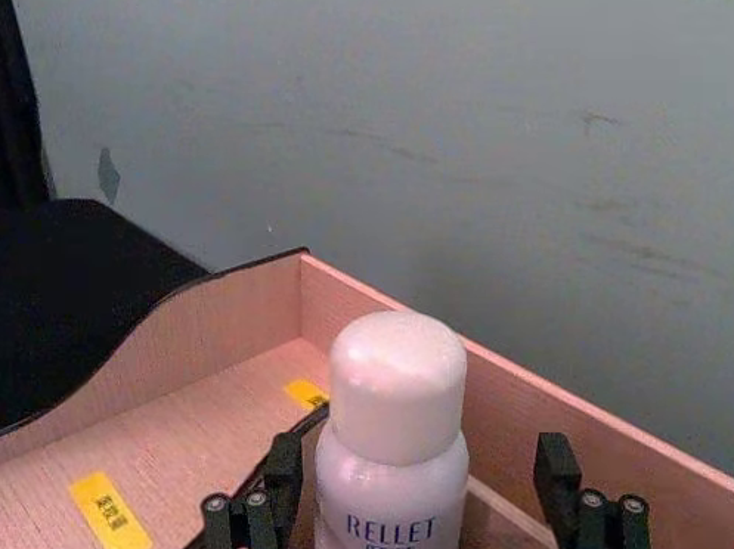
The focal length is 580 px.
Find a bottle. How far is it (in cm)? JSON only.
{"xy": [390, 462], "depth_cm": 14.4}
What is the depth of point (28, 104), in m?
0.819
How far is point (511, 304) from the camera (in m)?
0.351
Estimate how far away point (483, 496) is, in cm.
18.9
